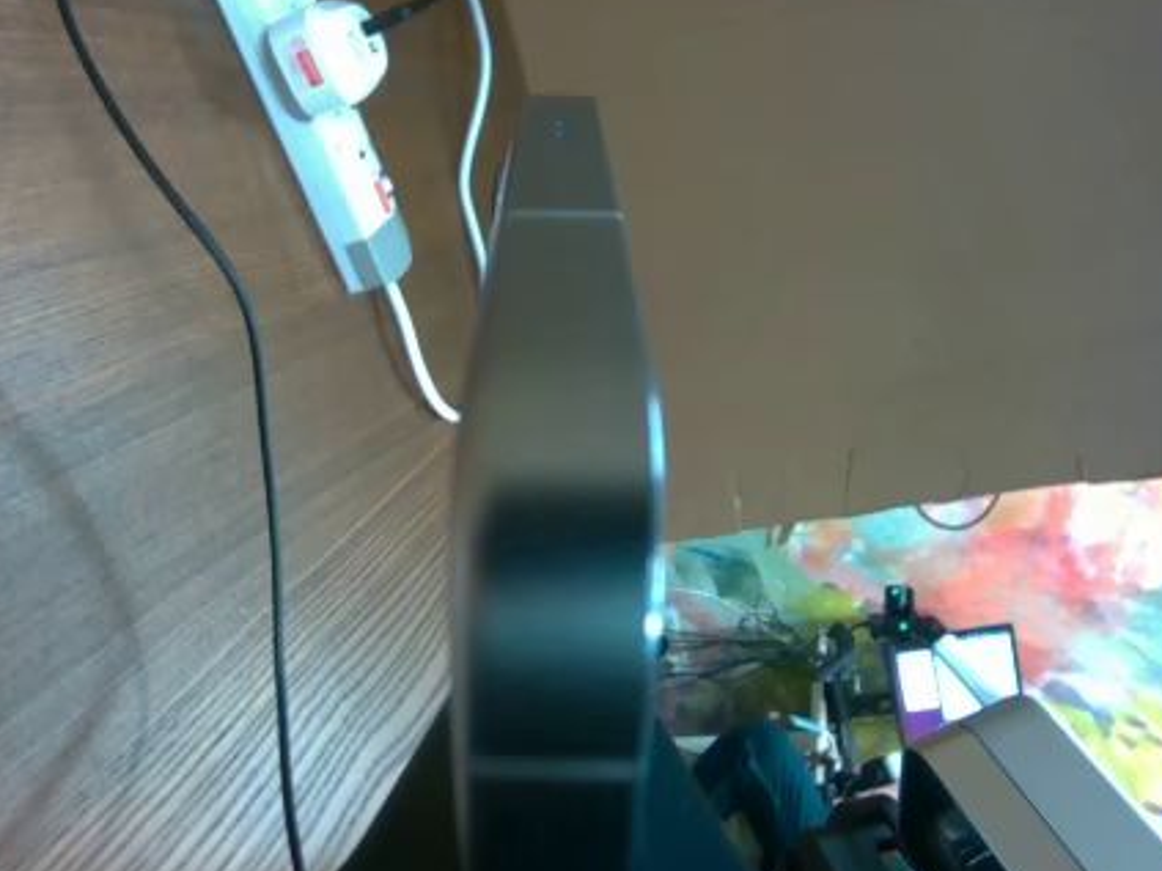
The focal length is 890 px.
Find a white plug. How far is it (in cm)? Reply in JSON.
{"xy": [333, 61], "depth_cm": 43.5}
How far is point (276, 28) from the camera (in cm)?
43.2
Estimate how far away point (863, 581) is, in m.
2.53
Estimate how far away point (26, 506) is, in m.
0.30
